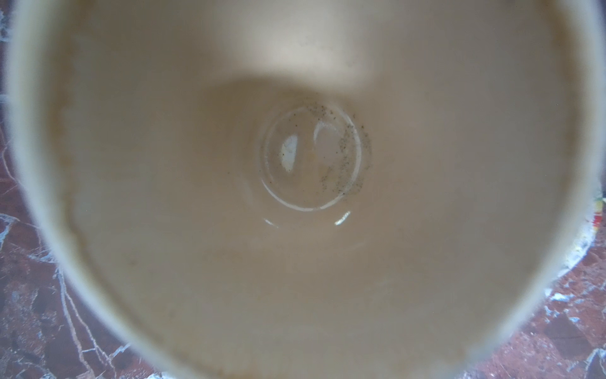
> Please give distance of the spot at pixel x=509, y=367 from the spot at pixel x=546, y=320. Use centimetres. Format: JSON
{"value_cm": 4.1}
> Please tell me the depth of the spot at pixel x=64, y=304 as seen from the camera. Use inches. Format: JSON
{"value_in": 7.1}
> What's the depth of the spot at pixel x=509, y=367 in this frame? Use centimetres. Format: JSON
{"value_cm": 15.4}
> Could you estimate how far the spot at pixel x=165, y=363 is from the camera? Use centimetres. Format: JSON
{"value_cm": 4.1}
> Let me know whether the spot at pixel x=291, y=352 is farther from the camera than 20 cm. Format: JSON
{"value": false}
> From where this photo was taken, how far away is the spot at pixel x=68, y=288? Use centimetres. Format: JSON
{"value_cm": 17.9}
